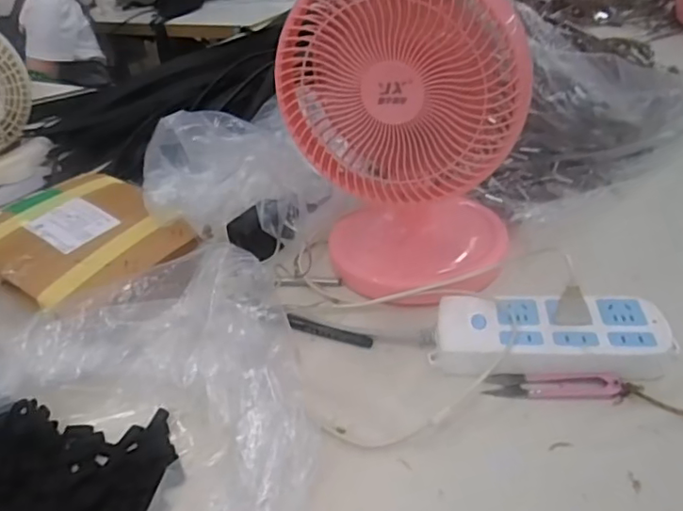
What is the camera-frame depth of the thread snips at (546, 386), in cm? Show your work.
Opposite edges: (486, 386), (626, 387)
True size across the view: about 11.2 cm
Size in the image = sqrt((626 - 486)^2 + (387 - 386)^2) = 140 px
Focal length: about 560 px
Depth = focal length * true size / size in the image = 560 * 11.2 / 140 = 44.8 cm
